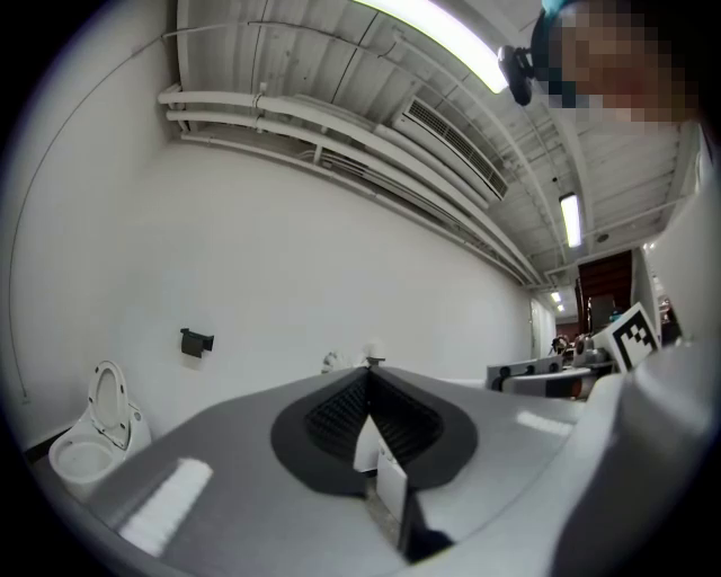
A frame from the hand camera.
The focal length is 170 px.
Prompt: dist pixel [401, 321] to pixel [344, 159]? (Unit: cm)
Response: 145.8 cm

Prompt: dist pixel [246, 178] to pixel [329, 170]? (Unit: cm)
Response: 67.1 cm

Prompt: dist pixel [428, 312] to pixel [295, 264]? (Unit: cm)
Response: 123.2 cm

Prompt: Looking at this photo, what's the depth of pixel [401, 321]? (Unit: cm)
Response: 138.5 cm

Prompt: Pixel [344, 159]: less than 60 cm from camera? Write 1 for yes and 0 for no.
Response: 0

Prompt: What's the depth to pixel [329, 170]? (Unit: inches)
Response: 48.8 in

